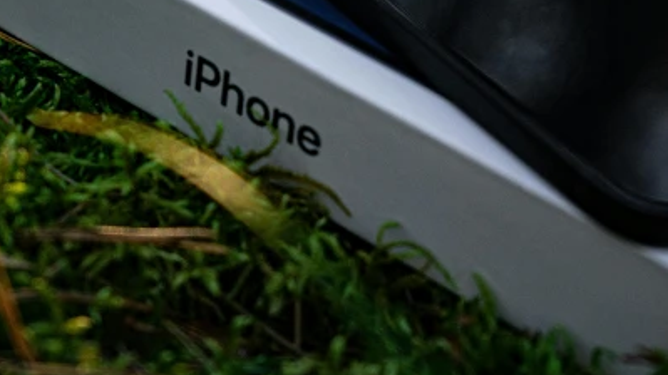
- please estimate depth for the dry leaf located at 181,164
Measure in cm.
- That's 37.3 cm.
